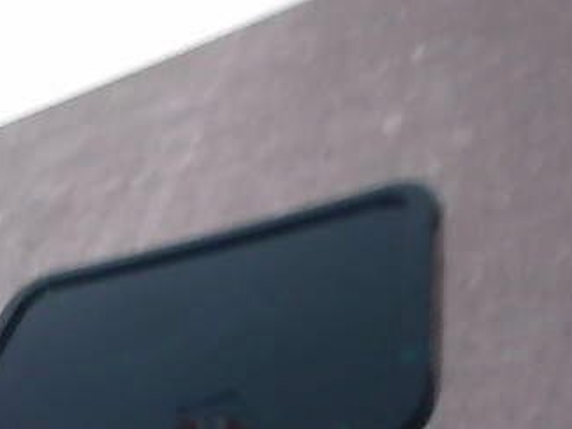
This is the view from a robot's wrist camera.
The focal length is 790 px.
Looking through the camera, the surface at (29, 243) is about 56.0 centimeters away.
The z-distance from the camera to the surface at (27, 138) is 76.6 centimeters.
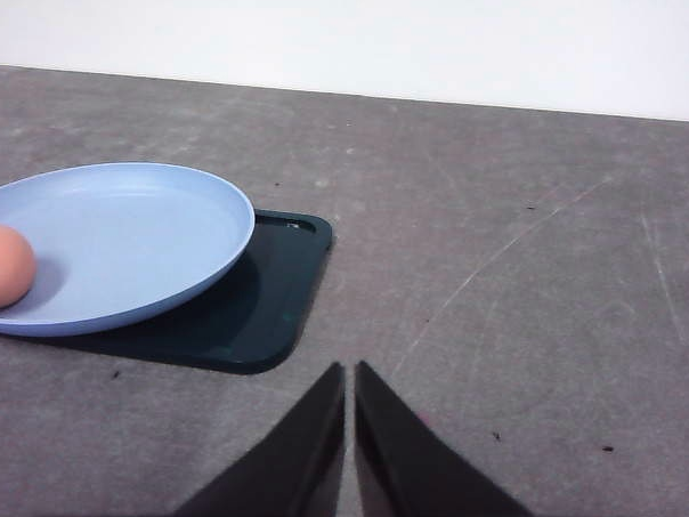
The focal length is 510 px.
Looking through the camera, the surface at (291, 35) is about 67.6 centimeters away.
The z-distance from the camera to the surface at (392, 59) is 67.7 centimeters.
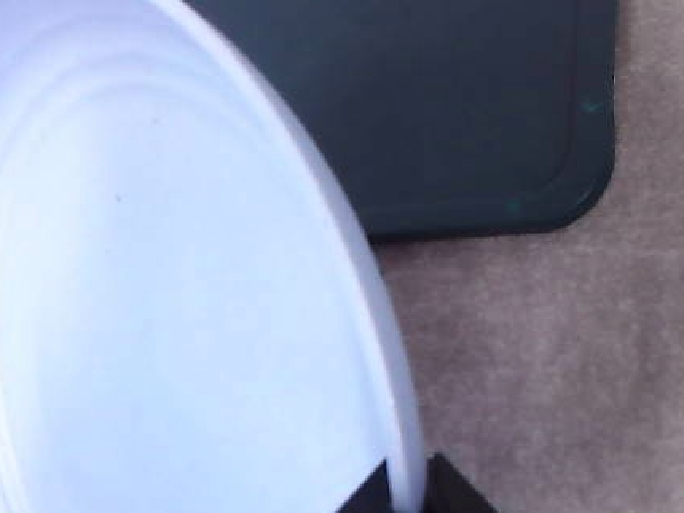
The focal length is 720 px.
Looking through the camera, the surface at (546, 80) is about 24.8 centimeters away.
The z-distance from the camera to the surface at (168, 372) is 18.2 centimeters.
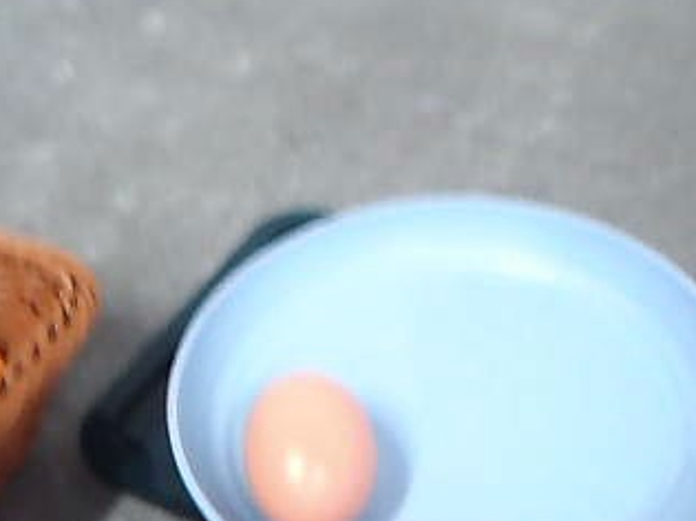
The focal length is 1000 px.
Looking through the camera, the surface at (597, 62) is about 56.2 centimeters away.
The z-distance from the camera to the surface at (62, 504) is 35.2 centimeters.
